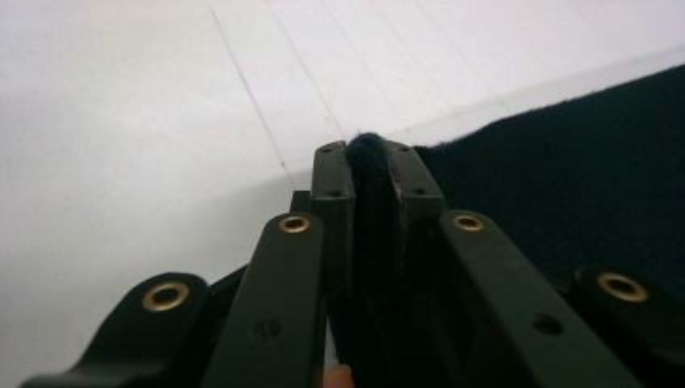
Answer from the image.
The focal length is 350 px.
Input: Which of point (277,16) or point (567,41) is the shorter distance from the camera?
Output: point (277,16)
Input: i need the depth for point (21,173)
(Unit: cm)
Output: 12.0 cm
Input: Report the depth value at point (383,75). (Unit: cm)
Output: 17.9 cm
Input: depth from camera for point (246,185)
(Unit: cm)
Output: 13.4 cm
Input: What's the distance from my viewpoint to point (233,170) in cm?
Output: 13.6 cm
